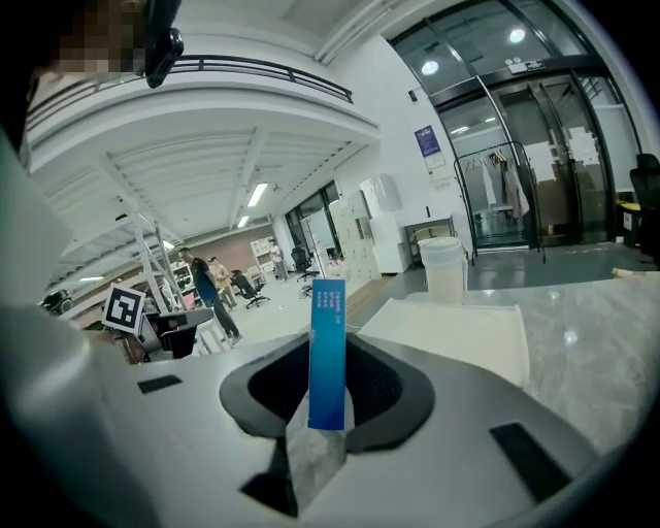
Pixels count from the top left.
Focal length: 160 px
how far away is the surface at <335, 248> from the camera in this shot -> 4.60 meters.
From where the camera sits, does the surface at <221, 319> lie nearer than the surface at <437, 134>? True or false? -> False.
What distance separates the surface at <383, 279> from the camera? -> 2.77 meters.
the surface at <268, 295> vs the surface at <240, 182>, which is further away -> The surface at <268, 295>.
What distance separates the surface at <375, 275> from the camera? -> 2.92 meters.
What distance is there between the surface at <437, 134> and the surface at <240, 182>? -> 3.49 meters.
